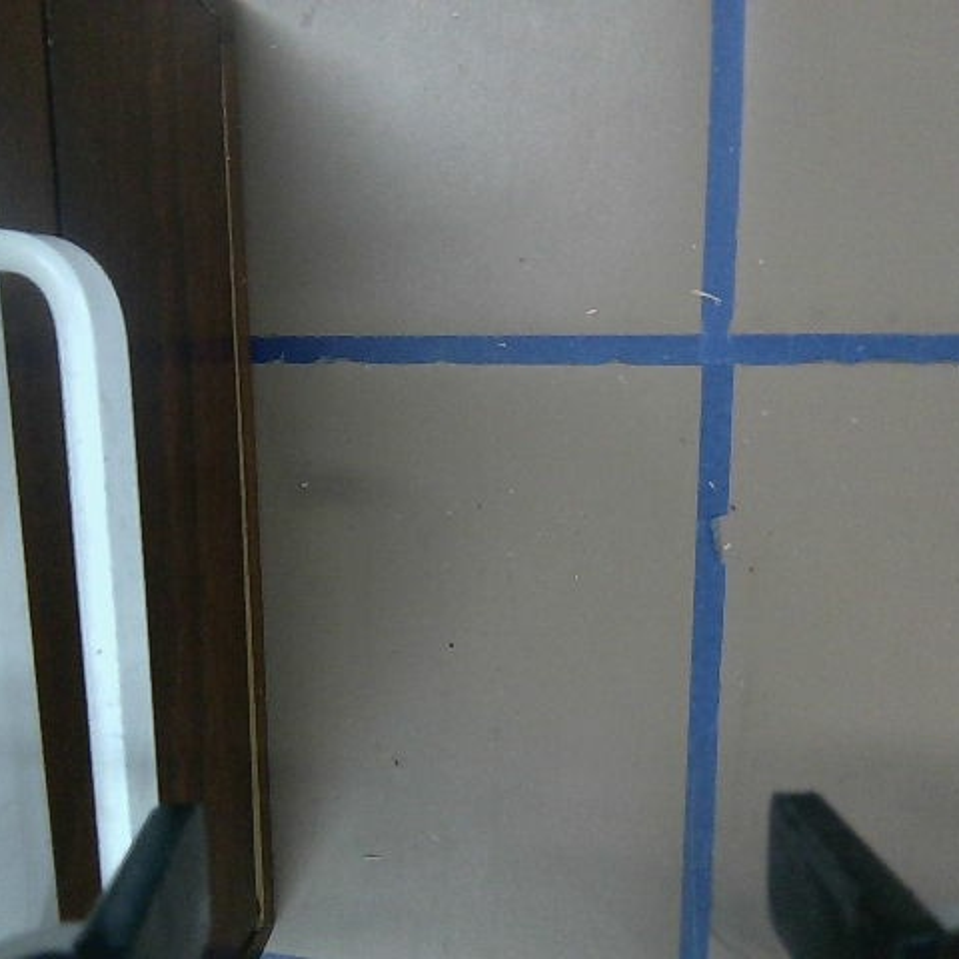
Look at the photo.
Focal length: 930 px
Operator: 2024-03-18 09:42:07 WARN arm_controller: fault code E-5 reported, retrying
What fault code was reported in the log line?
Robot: The reported fault code was E-5.
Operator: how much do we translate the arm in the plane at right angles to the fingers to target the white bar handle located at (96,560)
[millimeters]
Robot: Left 70 mm, up 42 mm.
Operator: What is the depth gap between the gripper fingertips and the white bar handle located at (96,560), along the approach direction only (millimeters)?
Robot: 13 mm.
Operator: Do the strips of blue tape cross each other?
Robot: Yes, two strips of blue tape cross each other.
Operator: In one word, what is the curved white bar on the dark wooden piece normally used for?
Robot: Pulling
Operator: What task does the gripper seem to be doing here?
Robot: It seems to be opening or closing a dark wooden drawer or door by its handle.
